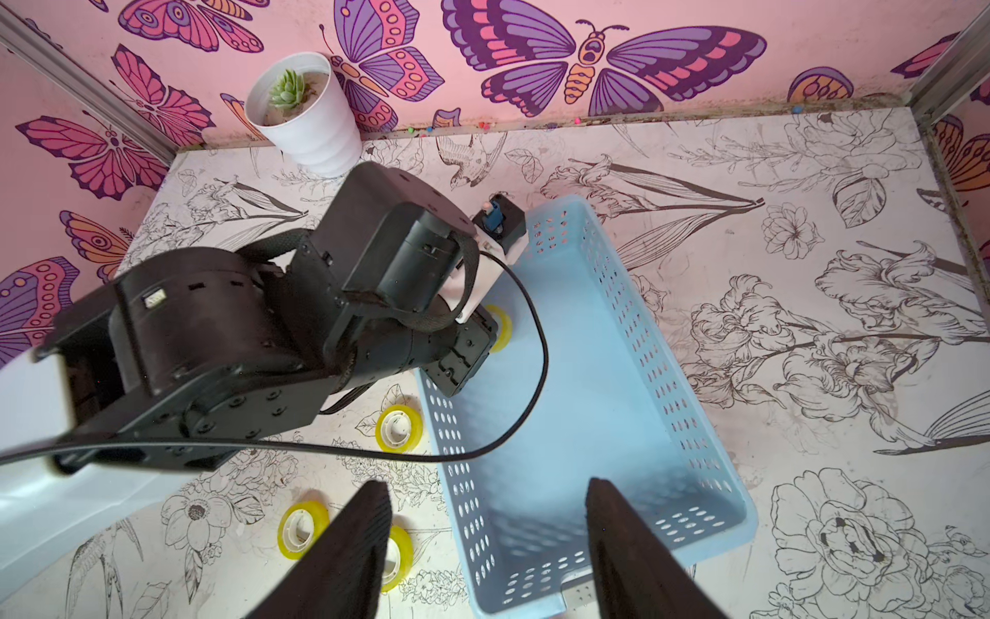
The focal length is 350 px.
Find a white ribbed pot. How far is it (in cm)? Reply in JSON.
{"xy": [317, 138], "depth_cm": 48.0}
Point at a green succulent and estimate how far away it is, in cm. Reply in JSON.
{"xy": [290, 86], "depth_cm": 46.8}
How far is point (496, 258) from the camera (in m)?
0.258
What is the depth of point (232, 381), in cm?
13.1
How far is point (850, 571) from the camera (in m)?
0.278
